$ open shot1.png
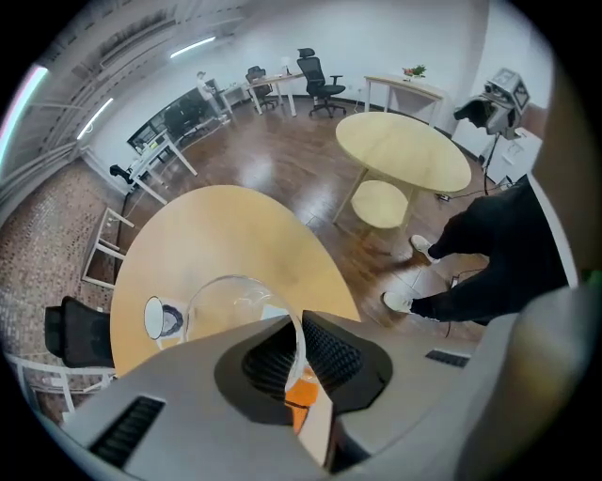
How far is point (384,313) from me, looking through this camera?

78.8 cm

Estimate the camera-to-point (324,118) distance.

199.7 cm

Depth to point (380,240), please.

100.0 cm

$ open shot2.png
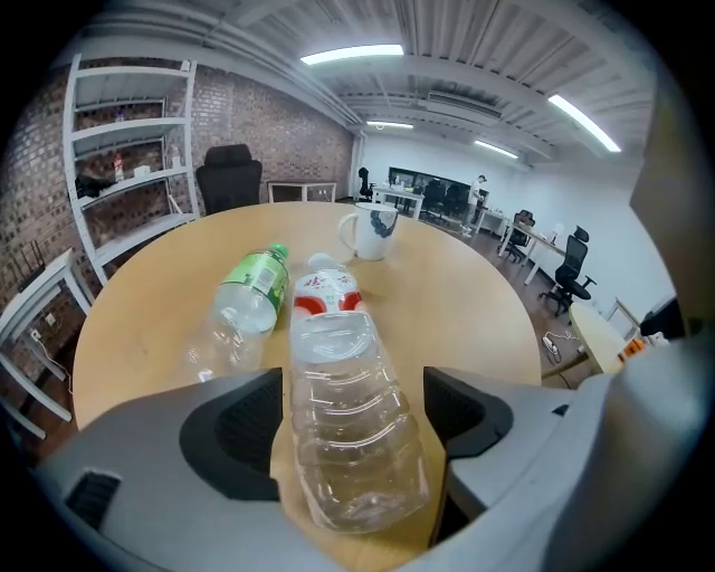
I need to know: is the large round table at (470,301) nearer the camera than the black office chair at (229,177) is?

yes

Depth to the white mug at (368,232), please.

27.0 cm

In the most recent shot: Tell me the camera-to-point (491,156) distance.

356.0 cm

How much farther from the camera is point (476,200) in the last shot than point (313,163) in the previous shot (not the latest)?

264.9 cm

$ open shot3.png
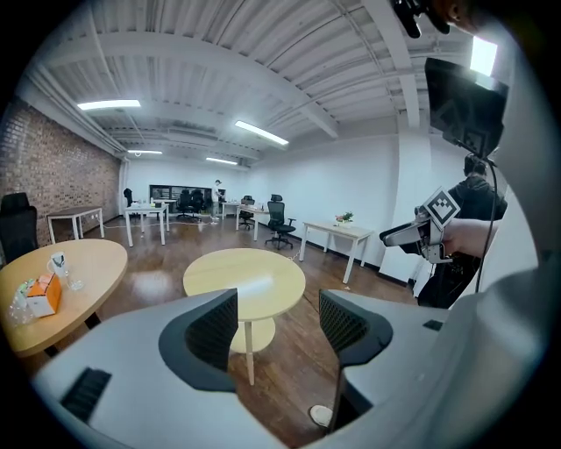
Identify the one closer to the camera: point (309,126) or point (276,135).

point (276,135)

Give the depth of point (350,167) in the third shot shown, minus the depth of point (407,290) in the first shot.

168.2 cm

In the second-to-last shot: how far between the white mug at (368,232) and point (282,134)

351.4 cm

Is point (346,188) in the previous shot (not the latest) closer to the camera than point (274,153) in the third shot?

no

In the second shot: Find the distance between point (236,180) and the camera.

100.4 cm

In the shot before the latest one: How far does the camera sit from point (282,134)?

226.1 cm

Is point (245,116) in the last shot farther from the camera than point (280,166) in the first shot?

yes

